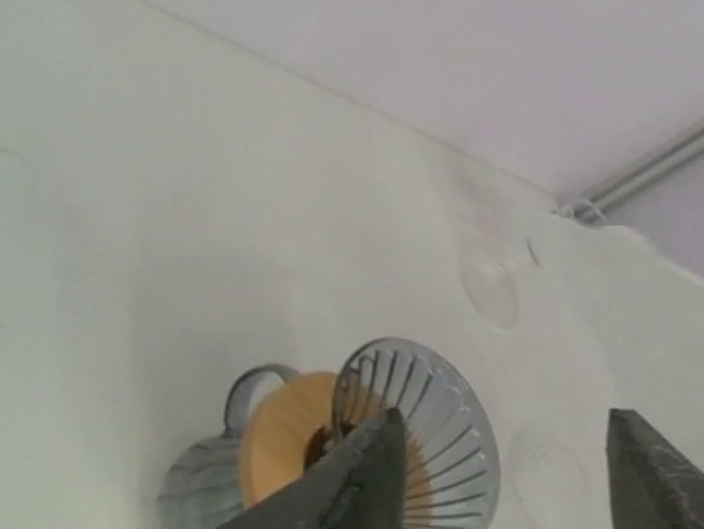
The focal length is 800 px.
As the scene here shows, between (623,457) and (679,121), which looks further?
(679,121)

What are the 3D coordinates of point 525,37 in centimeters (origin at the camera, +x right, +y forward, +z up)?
(16.5, 74.9, 21.3)

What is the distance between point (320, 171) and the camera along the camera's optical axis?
0.71 meters

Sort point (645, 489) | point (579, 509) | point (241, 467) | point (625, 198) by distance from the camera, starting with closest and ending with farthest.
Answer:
point (645, 489), point (241, 467), point (579, 509), point (625, 198)

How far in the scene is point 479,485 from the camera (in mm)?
407

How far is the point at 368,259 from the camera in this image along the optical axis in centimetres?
69.5

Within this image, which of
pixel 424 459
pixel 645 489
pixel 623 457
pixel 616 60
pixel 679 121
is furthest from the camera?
pixel 679 121

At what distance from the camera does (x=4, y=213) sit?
498 mm

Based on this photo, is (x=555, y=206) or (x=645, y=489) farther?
(x=555, y=206)

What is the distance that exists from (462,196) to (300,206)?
0.24 metres

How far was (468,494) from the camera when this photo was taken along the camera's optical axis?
40.7cm

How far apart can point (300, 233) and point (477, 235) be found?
0.822 feet

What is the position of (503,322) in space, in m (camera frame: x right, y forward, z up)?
(0.154, 0.791, -0.059)

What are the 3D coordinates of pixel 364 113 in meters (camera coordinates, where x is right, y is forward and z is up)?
(0.017, 0.801, 0.146)

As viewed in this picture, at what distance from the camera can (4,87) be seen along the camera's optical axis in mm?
541

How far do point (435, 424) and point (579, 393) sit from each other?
448 mm

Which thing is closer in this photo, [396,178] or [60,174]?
[60,174]

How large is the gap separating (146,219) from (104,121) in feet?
0.24

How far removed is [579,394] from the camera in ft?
2.71

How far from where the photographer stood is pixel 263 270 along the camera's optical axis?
0.61 m

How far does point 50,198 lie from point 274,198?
0.582 feet

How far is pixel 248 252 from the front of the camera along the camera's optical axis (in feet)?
2.00

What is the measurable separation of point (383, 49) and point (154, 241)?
29.7cm
